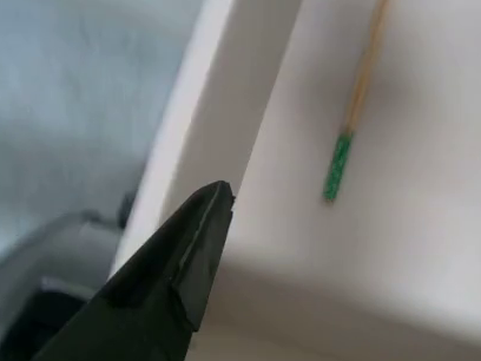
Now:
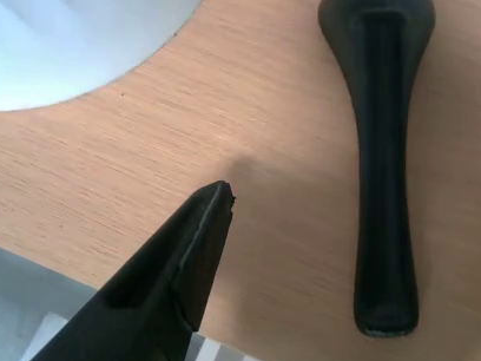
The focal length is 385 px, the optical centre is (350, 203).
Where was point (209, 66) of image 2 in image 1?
out of view
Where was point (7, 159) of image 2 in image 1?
out of view
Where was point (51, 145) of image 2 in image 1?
out of view
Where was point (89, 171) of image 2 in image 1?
out of view
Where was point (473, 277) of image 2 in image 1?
out of view
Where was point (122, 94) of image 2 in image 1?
out of view
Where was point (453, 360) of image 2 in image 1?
out of view
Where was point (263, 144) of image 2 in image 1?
out of view
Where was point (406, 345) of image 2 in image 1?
out of view
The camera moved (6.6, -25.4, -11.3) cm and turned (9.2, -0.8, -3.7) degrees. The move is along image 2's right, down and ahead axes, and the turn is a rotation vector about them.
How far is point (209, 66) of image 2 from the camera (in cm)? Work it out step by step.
Match in image 1: out of view, so can't triangulate
Estimated depth ~ 17.4 cm
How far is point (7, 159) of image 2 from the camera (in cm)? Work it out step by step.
Match in image 1: out of view, so can't triangulate
Estimated depth ~ 16.0 cm
